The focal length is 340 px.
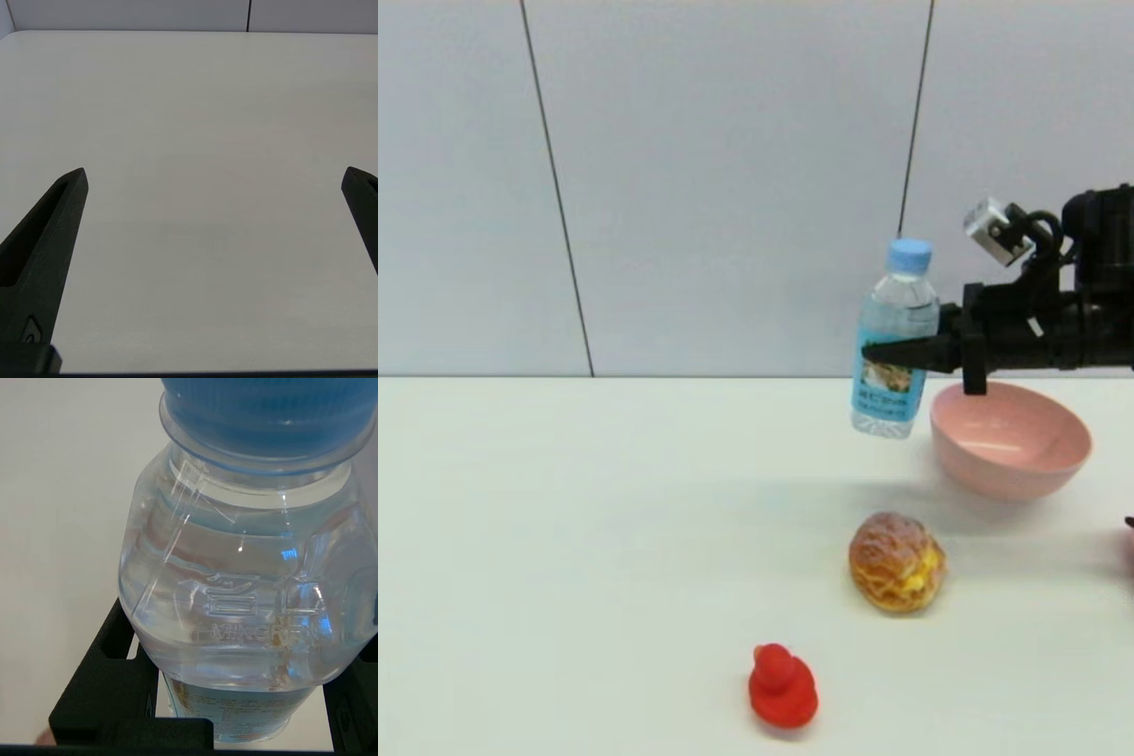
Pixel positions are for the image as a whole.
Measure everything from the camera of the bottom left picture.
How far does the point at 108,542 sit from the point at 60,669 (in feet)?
0.501

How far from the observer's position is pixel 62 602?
344 millimetres

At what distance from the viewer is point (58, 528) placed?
410 mm

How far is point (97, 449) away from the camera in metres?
0.515

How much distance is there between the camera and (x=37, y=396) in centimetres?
61.6

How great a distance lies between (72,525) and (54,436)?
20.7 cm

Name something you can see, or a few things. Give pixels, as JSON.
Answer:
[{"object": "soda water", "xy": [252, 587]}]

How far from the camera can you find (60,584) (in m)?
0.357

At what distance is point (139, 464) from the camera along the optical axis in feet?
1.614

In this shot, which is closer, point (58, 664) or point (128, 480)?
point (58, 664)

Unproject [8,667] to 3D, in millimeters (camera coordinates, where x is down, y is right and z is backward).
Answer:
(88, -157, -301)

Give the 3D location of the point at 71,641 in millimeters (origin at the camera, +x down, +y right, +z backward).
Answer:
(68, -108, -316)

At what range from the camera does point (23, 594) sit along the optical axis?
1.149 ft

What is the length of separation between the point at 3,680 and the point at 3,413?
1.566ft

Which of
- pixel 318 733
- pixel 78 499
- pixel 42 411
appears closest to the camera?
pixel 318 733

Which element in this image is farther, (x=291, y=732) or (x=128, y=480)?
(x=128, y=480)

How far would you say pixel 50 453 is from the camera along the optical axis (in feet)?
1.658

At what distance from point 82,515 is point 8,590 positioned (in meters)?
0.125
